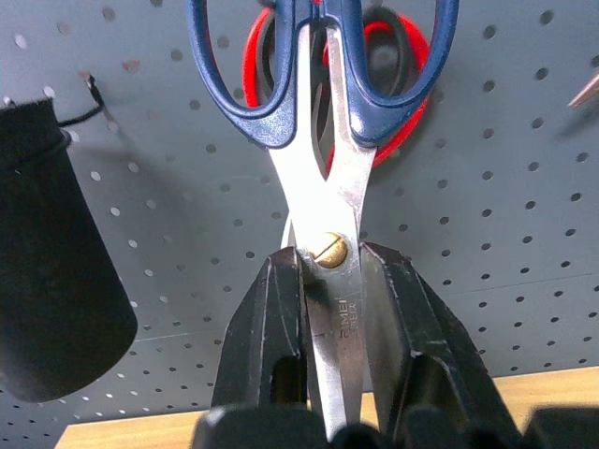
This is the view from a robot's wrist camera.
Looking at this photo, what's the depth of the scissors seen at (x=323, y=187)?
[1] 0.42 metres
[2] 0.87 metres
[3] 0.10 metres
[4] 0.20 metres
[3] 0.10 metres
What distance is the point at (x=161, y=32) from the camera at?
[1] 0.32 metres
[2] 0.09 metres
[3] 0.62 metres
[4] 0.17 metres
[4] 0.17 metres
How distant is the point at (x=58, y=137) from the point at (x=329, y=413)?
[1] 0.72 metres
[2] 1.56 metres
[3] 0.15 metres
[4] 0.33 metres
[3] 0.15 metres
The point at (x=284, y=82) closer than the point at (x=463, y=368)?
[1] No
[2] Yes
[1] No
